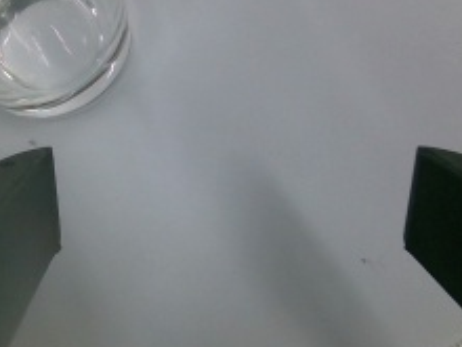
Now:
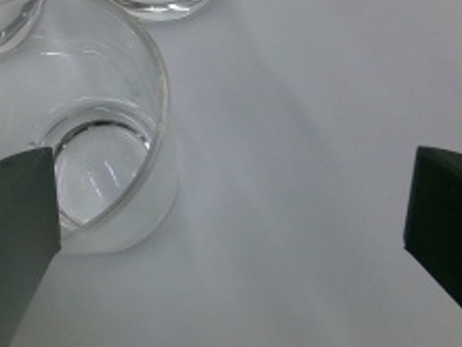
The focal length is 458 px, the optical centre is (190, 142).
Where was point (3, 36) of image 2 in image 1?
out of view
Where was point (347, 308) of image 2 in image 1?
[321, 155]
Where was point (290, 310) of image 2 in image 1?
[259, 161]
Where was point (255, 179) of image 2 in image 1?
[216, 32]
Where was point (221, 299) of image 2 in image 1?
[184, 156]
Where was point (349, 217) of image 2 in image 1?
[320, 64]
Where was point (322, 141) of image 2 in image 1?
out of view
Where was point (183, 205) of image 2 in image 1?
[139, 63]
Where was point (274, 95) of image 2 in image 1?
out of view
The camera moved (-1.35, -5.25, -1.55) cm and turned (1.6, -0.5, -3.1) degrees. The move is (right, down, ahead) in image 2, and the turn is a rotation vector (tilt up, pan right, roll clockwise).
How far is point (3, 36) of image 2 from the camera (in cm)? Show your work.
Match in image 1: out of view, so can't triangulate
Depth ~ 21.6 cm
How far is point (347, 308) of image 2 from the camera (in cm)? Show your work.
Match in image 1: (321, 155)
Lens distortion: small
Without the rotation = (321, 155) rotated by (-1.6, 0.5, 3.1) degrees = (324, 175)
Parallax in y = 175 - 308 = -133 px
Pixels from centre = 175 - 142 = 33 px
Depth = (focal length * move down - pixels from centre * move ahead) / parallax = (458 * (-5.25) - 33 * (-1.55)) / (-133) = (-2404.5 - (-51.15)) / (-133) = -2353.35 / (-133) = 17.7 cm
